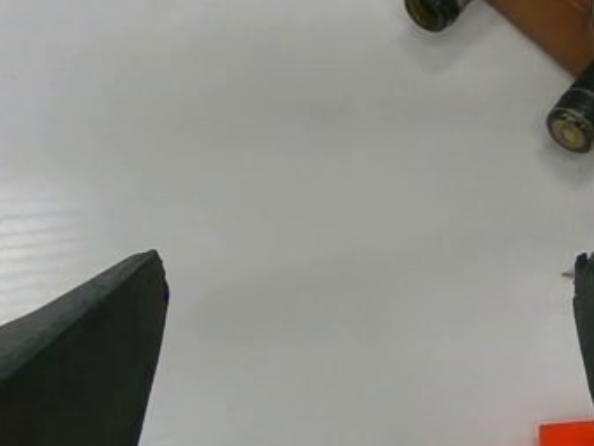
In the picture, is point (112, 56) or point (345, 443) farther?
point (112, 56)

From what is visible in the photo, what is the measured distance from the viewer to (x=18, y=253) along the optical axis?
0.321 meters

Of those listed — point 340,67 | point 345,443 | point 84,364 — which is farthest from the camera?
point 340,67

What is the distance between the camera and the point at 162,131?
350 mm

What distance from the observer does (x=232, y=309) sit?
1.081 feet

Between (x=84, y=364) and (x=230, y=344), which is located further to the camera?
(x=230, y=344)

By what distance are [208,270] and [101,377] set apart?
214 mm

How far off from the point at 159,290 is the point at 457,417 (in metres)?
0.219

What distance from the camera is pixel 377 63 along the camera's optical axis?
384mm

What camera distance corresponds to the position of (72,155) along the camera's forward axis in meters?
0.338

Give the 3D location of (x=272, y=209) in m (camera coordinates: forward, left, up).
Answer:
(0.347, 0.010, 0.006)

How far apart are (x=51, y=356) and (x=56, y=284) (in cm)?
22.8

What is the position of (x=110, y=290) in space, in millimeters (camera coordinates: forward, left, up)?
(123, 29, -10)

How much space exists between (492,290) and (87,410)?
0.890ft

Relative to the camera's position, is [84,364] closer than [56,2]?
Yes

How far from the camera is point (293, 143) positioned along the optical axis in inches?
14.19

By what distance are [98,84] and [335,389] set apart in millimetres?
173

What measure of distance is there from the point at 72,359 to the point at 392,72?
30.4cm

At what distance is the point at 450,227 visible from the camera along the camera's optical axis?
1.188 feet

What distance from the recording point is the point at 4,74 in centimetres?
34.4

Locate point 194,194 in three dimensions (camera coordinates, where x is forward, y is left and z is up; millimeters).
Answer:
(343, 45, 13)

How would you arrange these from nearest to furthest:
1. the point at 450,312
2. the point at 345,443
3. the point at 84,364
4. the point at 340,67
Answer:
the point at 84,364 → the point at 345,443 → the point at 450,312 → the point at 340,67

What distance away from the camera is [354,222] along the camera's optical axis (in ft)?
1.159
